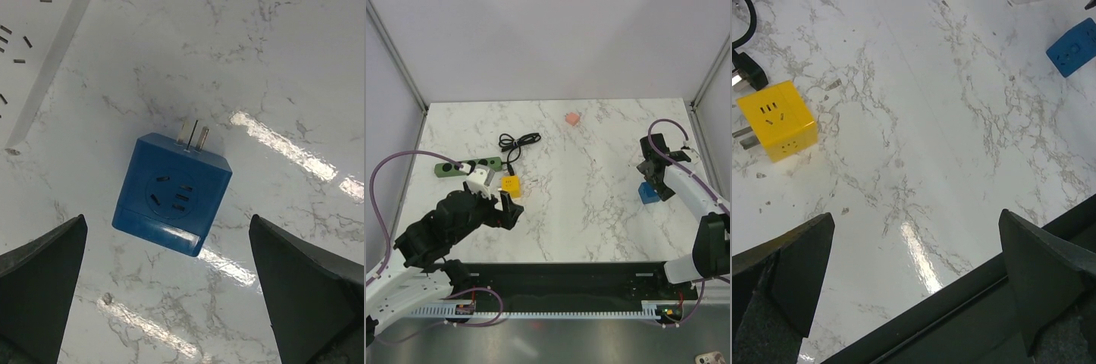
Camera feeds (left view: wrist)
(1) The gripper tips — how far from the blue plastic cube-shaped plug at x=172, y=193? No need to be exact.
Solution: Roughly 3 cm
